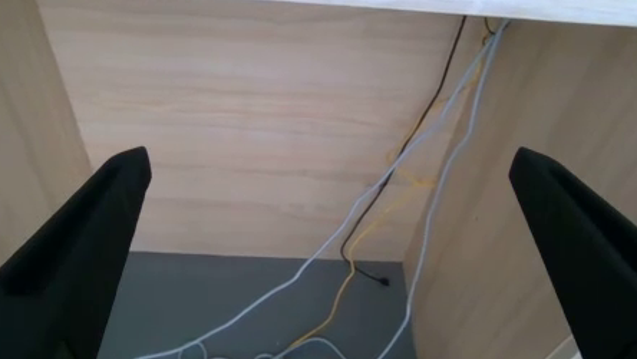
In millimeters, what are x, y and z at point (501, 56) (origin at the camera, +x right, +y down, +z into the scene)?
(279, -187, 748)

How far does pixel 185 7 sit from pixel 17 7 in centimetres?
23.5

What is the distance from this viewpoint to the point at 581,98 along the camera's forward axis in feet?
1.864

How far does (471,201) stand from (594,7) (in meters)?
0.590

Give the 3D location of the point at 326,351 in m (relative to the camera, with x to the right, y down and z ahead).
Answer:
(0.015, 0.386, 1.068)

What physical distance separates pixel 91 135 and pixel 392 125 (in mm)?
576

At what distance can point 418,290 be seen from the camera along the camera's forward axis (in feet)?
3.602

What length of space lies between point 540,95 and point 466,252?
320 mm

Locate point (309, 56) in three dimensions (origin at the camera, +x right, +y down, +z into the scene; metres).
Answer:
(-0.018, -0.202, 0.796)

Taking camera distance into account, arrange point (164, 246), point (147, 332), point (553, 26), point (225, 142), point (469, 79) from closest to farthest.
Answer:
point (553, 26) → point (469, 79) → point (225, 142) → point (147, 332) → point (164, 246)

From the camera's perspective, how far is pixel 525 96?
2.241 feet

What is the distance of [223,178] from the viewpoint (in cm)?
100.1

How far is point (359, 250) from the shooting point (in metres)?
1.190

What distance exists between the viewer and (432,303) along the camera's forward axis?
3.298 ft

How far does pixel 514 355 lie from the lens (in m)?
0.695

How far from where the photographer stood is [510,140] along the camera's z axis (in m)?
0.726

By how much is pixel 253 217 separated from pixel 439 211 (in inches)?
16.28

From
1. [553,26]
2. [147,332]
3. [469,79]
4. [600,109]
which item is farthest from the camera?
[147,332]

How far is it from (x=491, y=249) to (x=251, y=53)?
1.637ft

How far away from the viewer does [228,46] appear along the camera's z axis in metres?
0.777

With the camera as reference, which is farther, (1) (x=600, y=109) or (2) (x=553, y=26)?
(2) (x=553, y=26)

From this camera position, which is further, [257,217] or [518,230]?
[257,217]
